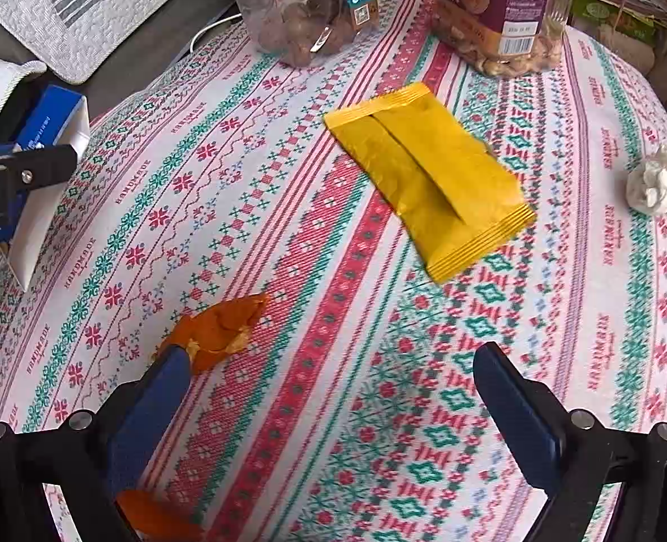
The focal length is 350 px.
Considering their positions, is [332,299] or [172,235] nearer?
[332,299]

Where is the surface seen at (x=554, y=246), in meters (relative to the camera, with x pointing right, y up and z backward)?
(0.119, 0.011, -0.161)

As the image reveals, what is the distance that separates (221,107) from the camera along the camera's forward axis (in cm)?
24.6

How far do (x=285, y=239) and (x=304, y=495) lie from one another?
128 millimetres

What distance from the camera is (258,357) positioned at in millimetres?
160

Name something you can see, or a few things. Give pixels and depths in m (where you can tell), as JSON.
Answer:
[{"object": "crumpled tissue", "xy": [659, 184]}, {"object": "yellow wrapper", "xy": [429, 175], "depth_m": 0.162}, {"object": "patterned table", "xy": [334, 232], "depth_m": 0.182}]

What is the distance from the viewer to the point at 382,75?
0.23 metres

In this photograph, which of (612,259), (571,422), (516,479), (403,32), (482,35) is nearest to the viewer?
(571,422)

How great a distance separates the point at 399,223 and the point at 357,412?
0.318ft

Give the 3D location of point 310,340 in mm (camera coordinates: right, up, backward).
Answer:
(-10, -32, -160)

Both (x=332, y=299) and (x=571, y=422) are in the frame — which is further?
(x=332, y=299)

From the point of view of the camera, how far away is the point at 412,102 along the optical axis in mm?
203

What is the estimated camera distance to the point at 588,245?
0.516 feet

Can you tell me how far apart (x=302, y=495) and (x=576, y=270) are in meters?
0.18

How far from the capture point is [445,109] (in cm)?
19.4

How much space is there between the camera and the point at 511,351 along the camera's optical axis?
144 mm

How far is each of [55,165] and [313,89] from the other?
0.591 ft

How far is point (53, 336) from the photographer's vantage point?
0.18 metres
